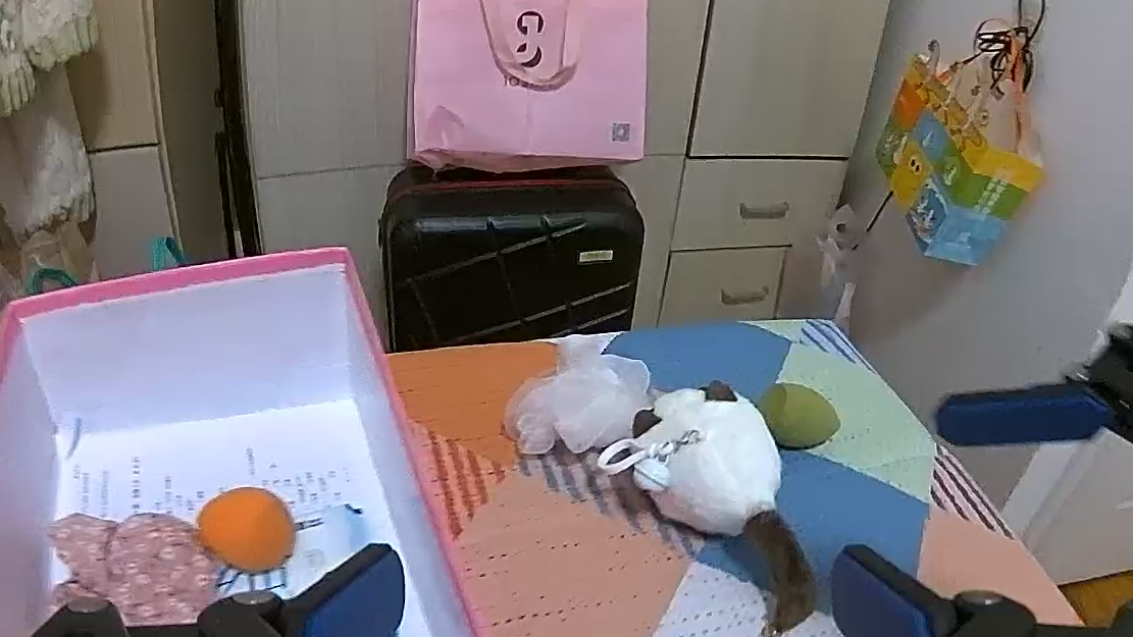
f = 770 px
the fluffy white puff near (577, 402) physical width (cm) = 5
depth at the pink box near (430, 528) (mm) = 273
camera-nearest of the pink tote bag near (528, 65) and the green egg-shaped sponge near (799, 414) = green egg-shaped sponge
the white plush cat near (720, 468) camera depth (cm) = 38
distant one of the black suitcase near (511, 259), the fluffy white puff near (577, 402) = black suitcase
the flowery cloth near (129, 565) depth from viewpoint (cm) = 28
